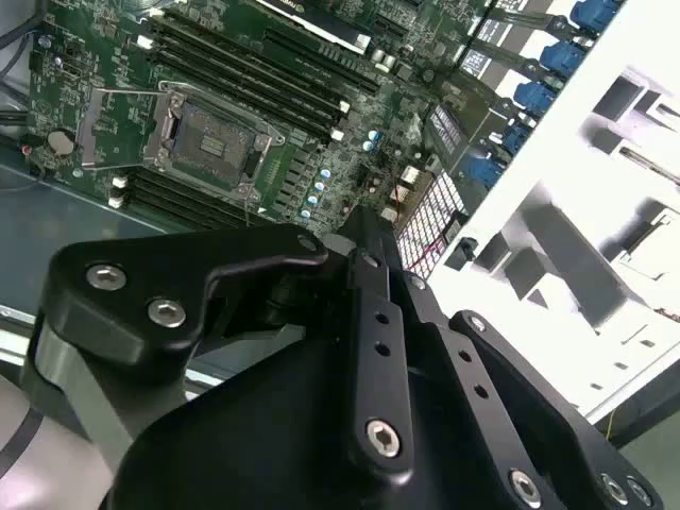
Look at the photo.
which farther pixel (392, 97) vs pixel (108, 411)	Pixel (392, 97).
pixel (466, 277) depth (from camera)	16.7 inches.
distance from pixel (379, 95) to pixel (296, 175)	3.6 inches.
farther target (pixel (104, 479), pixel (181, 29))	Pixel (104, 479).
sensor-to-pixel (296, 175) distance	13.7 inches.
